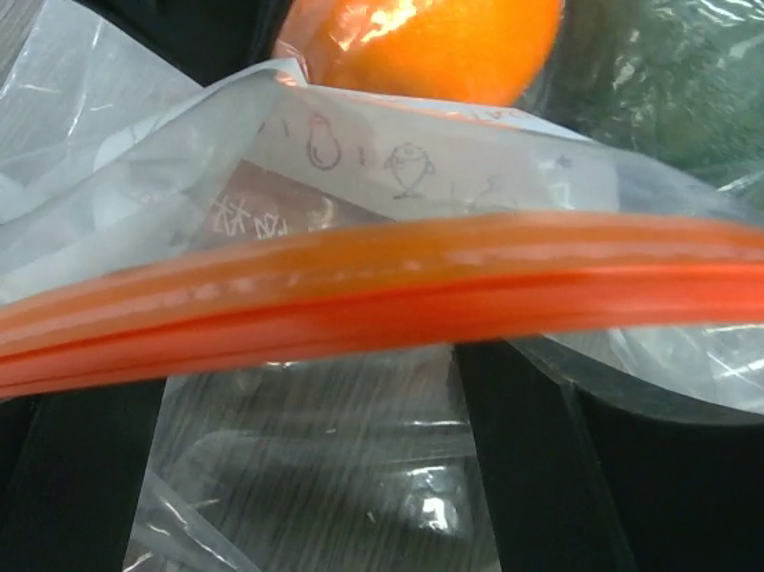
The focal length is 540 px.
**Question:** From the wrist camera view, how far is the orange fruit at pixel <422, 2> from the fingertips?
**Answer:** 8.0 centimeters

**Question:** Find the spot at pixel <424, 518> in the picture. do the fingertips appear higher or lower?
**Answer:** higher

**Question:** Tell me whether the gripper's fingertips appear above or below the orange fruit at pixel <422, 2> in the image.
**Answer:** below

